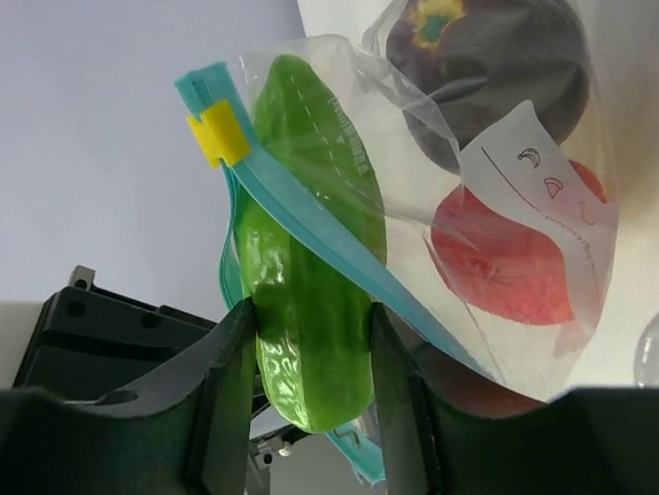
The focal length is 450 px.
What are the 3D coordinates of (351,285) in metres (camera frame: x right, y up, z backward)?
(0.006, -0.011, -0.131)

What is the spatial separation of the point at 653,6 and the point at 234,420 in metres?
0.230

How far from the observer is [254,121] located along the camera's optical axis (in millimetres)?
122

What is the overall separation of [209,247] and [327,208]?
746mm

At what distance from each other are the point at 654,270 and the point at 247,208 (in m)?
0.222

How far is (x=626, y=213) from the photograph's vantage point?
0.786 ft

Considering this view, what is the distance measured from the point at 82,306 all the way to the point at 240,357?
14.0cm

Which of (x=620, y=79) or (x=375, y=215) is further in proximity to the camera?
(x=620, y=79)

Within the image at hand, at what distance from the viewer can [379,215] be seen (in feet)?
0.429

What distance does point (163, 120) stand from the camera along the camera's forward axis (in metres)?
0.734

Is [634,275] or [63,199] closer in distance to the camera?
[634,275]

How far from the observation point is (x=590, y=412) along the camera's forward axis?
3.3cm

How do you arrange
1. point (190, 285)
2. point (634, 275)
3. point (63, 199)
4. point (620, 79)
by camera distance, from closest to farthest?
point (620, 79) < point (634, 275) < point (63, 199) < point (190, 285)

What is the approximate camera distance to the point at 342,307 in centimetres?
13.2

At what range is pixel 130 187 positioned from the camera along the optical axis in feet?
2.483

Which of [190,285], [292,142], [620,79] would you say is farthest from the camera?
[190,285]

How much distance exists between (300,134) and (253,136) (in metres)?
0.013

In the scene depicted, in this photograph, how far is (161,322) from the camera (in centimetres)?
20.6

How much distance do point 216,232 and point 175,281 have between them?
0.124m

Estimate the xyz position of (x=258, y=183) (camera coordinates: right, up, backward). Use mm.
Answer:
(-18, 17, -116)

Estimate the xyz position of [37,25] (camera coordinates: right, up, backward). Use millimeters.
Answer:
(-426, 323, -640)

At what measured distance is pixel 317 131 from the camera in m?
0.123

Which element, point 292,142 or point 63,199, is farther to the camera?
point 63,199
